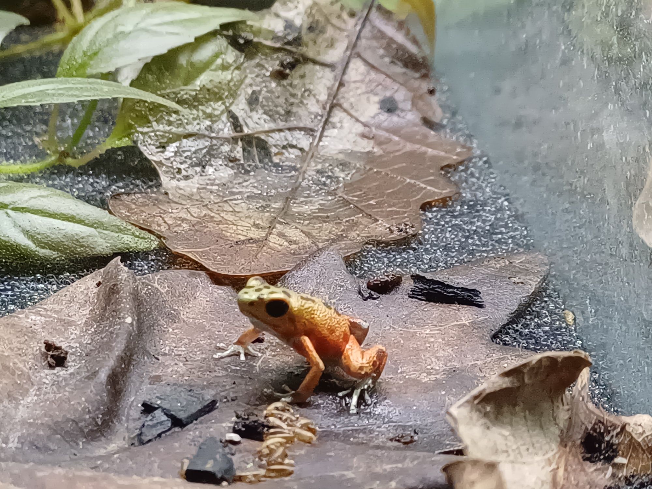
### Depth estimate for the orange frog @ (309, 337), please. Measure in centimetres. A rough figure will do. Spell it out.
nine centimetres

### Please tell me the depth of the dark rock fragment @ (444, 292) as seen from the camera. Measure in centimetres. A rough figure will do. Spell it out.
ten centimetres

### Is pixel (518, 60) set back farther from the camera than pixel (105, 332)?
yes

### camera to pixel (439, 155) distance pls
Measure in centimetres. A rough figure will do. Spell it out.
fourteen centimetres

### The orange frog @ (309, 337) and pixel (381, 110): distance (centimetres)? A rough figure will do. Spell it out.
six centimetres

### depth of the green leaf @ (181, 79)
Measure in centimetres. A rough figure will do. Spell it out.
fourteen centimetres

### How far from the camera would you say pixel (381, 110) is (centimetres)? A rough figure will do. Spell it out.
fifteen centimetres

